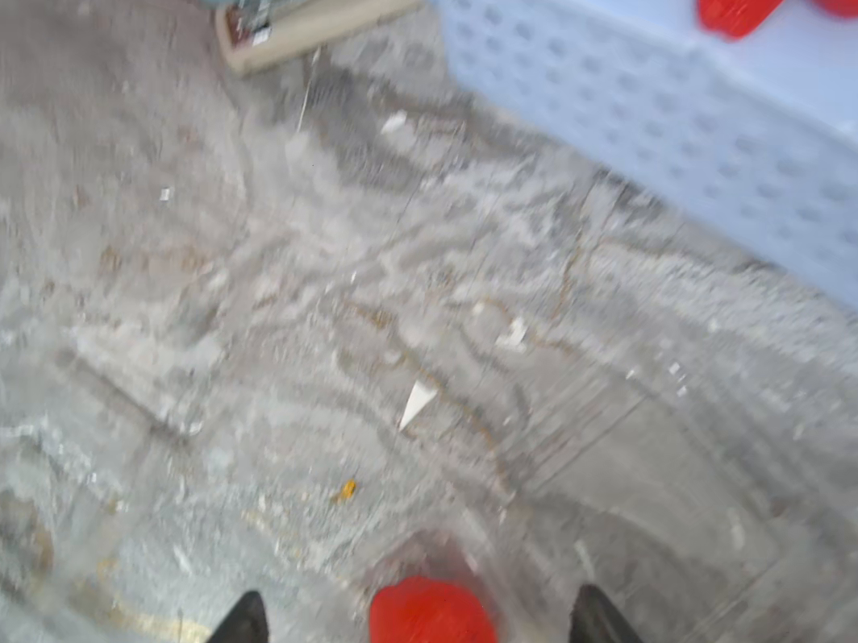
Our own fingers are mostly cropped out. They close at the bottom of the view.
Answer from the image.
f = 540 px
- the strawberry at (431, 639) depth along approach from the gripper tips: 0.048 metres
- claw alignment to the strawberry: 0.001 metres right, then 0.075 metres down
